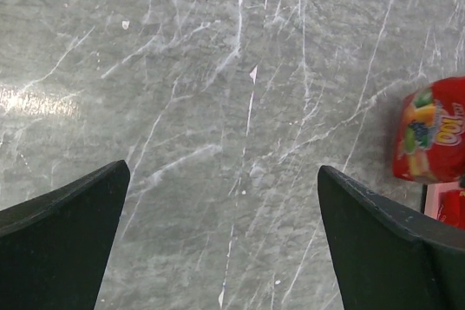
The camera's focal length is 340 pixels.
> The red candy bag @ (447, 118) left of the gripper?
no
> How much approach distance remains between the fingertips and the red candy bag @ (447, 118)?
8.5 inches
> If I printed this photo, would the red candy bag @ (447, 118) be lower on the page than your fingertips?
no
